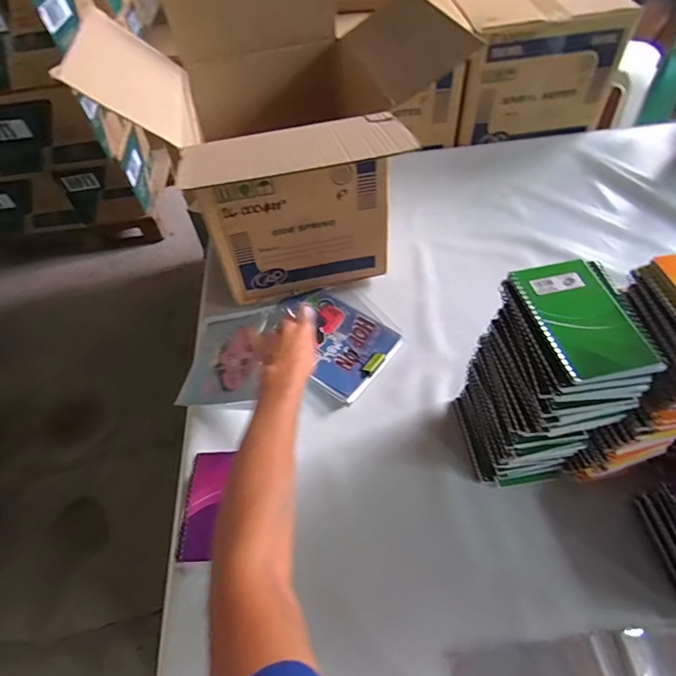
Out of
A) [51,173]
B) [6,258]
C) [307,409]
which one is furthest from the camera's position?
[6,258]

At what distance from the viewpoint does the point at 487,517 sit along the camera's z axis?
1.906 ft

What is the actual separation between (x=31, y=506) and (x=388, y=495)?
1.440 metres

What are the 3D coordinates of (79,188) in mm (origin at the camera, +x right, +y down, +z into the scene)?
(-1178, -679, 2017)

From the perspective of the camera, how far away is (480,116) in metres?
1.060

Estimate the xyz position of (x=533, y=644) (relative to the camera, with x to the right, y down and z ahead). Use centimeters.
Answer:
(22.4, 35.1, 50.7)

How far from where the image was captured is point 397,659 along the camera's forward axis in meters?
0.489

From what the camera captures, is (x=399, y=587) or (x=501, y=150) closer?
(x=399, y=587)

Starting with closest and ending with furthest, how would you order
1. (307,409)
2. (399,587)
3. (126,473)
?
(399,587), (307,409), (126,473)

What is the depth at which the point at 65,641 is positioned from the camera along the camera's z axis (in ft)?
4.284

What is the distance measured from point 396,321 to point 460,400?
0.574 ft

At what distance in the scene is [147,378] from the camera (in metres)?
1.704

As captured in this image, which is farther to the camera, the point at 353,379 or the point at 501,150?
the point at 501,150

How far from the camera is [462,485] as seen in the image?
23.59 inches

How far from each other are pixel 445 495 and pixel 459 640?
0.528ft

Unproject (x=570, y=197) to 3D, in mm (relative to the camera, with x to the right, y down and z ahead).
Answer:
(514, -310, 978)

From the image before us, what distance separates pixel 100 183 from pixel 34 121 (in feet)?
1.085

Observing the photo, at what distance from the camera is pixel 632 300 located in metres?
0.466

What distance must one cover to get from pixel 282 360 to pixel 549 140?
99.9 centimetres

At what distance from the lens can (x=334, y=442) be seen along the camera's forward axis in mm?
643

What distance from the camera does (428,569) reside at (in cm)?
55.2

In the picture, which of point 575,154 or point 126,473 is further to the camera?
point 126,473

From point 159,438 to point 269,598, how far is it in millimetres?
1501
